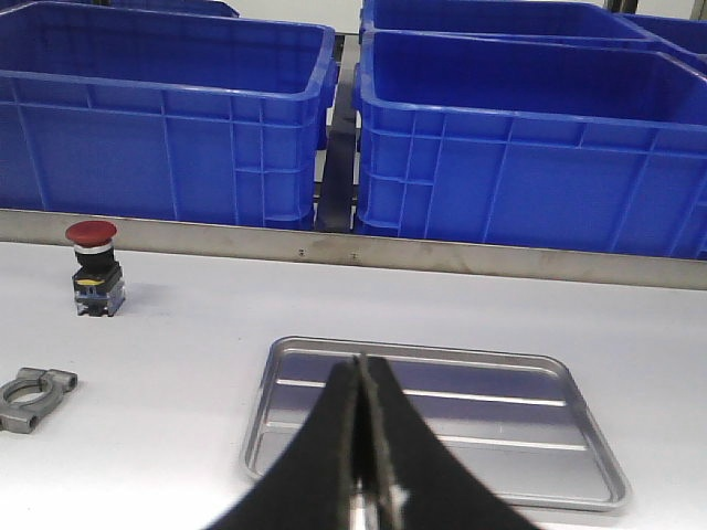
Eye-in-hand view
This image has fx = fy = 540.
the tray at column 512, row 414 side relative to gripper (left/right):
right
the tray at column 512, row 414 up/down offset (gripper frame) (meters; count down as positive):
+0.176
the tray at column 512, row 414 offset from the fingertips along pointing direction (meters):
0.230
